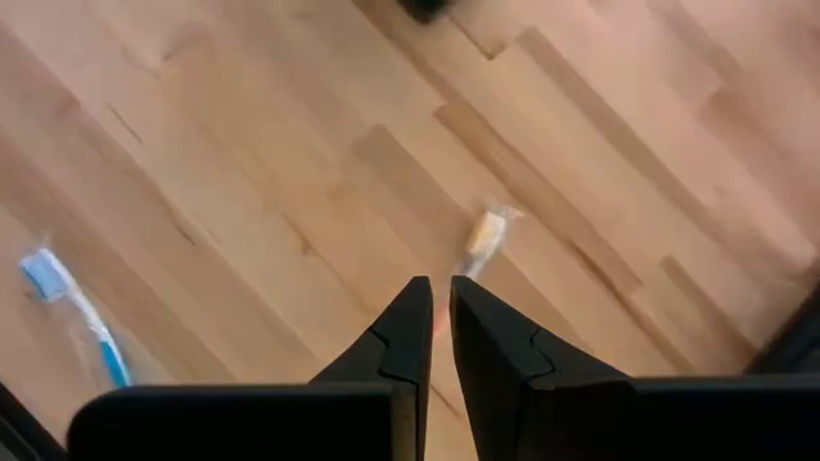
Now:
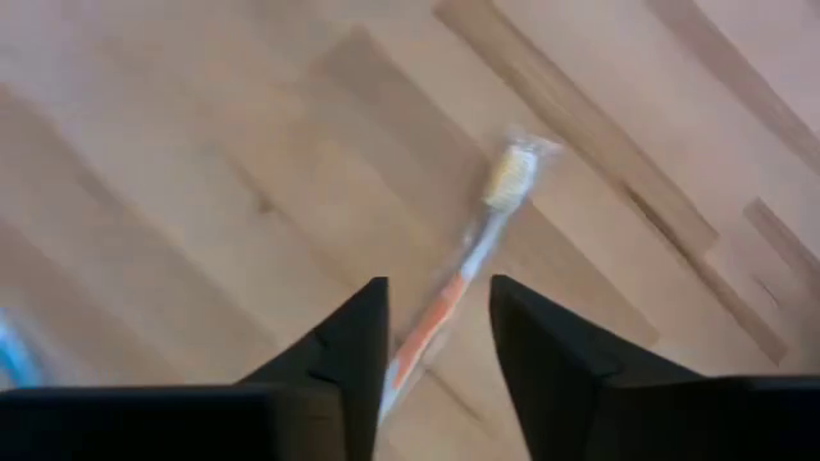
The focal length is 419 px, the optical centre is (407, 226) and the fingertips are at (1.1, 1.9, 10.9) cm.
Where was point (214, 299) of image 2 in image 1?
[266, 317]
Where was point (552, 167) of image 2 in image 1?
[518, 227]
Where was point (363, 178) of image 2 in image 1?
[379, 230]
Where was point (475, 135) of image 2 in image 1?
[462, 202]
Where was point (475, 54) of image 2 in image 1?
[463, 145]
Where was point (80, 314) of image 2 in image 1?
[162, 327]
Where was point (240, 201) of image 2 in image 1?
[287, 245]
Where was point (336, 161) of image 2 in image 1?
[359, 218]
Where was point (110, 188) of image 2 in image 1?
[194, 232]
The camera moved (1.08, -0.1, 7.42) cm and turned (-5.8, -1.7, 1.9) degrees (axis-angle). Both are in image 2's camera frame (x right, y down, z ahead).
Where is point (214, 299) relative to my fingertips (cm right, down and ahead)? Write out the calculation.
In image 1: (266, 317)
Lens distortion: small
Without the rotation = (266, 317) rotated by (5.8, 1.7, -1.9) degrees = (284, 277)
Shift in x = 284 − 214 = 70 px
Pixels from centre = 284 − 407 = -123 px
Depth = (focal length × move right − pixels from centre × move ahead) ÷ shift = (419 × 1.08 − (-123) × 7.42) ÷ 70 = (452.52 − (-912.66)) ÷ 70 = 1365.18 ÷ 70 = 19.5 cm
Right of the camera = (x − centre x) × depth ÷ focal length = (214 − 407) × 19.5 ÷ 419 = -9.0 cm
Down from the camera = (y − centre y) × depth ÷ focal length = (299 − 226) × 19.5 ÷ 419 = 3.4 cm
Offset = (right, down, depth) − fingertips = (-9.0, 3.4, 19.5) − (1.1, 1.9, 10.9) = (-10.1, 1.5, 8.6) cm
Would the fingertips close on that exact spot? no
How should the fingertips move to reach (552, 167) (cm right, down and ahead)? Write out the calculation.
In image 1: (518, 227)
Lens distortion: small
Without the rotation = (518, 227) rotated by (5.8, 1.7, -1.9) degrees = (531, 180)
Shift in x = 531 − 552 = -21 px
Pixels from centre = 531 − 407 = 124 px
Depth = (focal length × move right − pixels from centre × move ahead) ÷ shift = (419 × 1.08 − 124 × 7.42) ÷ (-21) = (452.52 − 920.08) ÷ (-21) = -467.56 ÷ (-21) = 22.3 cm
Right of the camera = (x − centre x) × depth ÷ focal length = (552 − 407) × 22.3 ÷ 419 = 7.7 cm
Down from the camera = (y − centre y) × depth ÷ focal length = (167 − 226) × 22.3 ÷ 419 = -3.1 cm
Offset = (right, down, depth) − fingertips = (7.7, -3.1, 22.3) − (1.1, 1.9, 10.9) = (6.6, -5.0, 11.4) cm
Would the fingertips close on that exact spot? no
